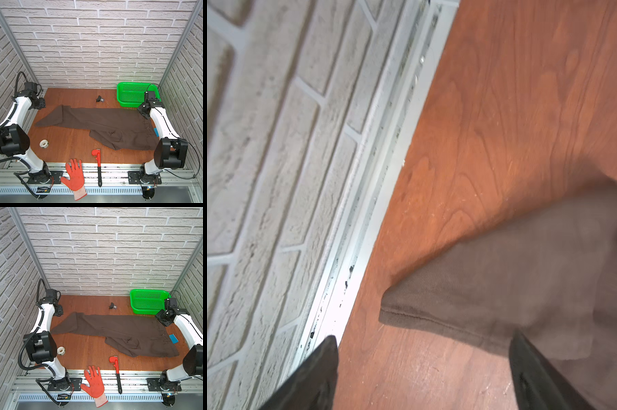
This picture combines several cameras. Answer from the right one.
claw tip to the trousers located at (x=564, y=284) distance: 214 mm
